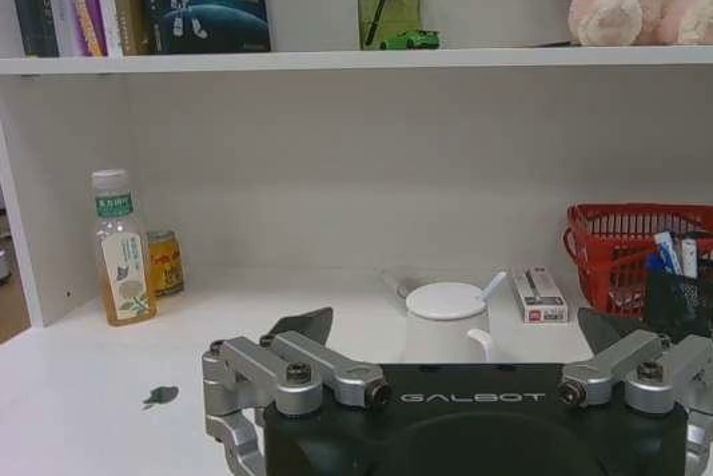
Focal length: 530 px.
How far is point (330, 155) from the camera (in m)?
0.851
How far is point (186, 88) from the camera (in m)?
0.845
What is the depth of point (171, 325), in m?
0.699
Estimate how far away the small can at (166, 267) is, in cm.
80.4
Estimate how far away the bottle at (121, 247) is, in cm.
70.2
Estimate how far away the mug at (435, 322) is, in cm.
52.3
